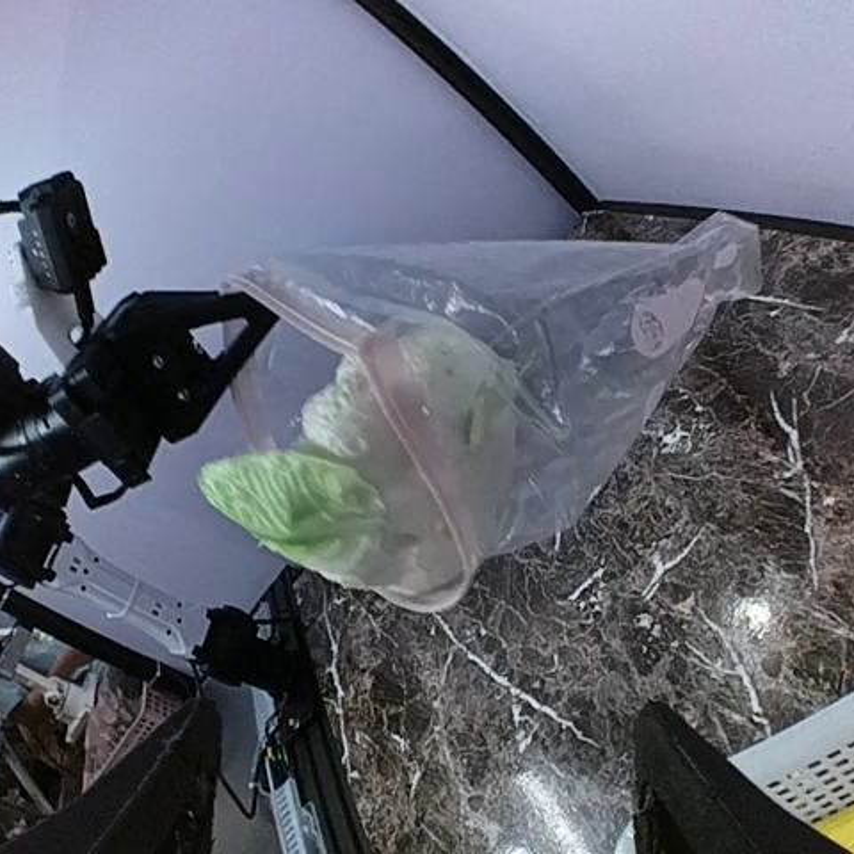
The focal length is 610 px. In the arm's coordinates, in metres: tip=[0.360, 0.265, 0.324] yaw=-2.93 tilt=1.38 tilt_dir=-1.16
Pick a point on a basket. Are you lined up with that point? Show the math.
Basket: pixel (838, 769)
Spot straight below the gripper: (828, 810)
Gap right in the image ≈ 0.017 m
Gap up in the image ≈ 0.014 m
Image right, in the arm's axes = (cos(yaw), sin(yaw)) = (cos(-2.93), sin(-2.93)) = (-0.978, -0.210)
Image up, in the arm's axes = (-sin(yaw), cos(yaw)) = (0.210, -0.978)
Move = gap right · image right + gap up · image up = 0.017 · (-0.978, -0.210) + 0.014 · (0.210, -0.978) = (-0.014, -0.017) m
Target = tip + move = (0.360, 0.265) + (-0.014, -0.017) = (0.346, 0.248) m
Length of the move = √((-0.014)² + (-0.017)²) = 0.022 m
Lined up (within 0.02 m)? 0.022 ≥ 0.02, so no
